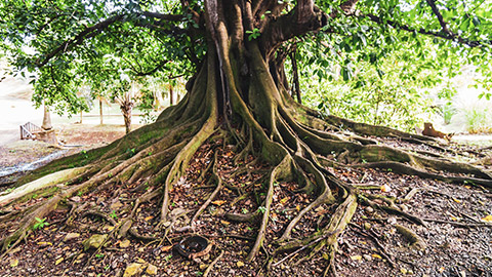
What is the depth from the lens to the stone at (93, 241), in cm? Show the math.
Edges: (82, 242), (106, 238)
Physical size across the line of sight ≈ 26.0 cm
Apparent size = √((106 - 82)² + (242 - 238)²) = 24 px
Focal length ≈ 250 px
Depth = focal length · physical size / apparent size = 250 · 26.0 / 24 = 270.8 cm
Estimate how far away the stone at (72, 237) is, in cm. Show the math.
Edges: (63, 238), (80, 234)
Physical size across the line of sight ≈ 18.7 cm
Apparent size = √((80 - 63)² + (238 - 234)²) = 17 px
Depth = focal length · physical size / apparent size = 250 · 18.7 / 17 = 275.0 cm
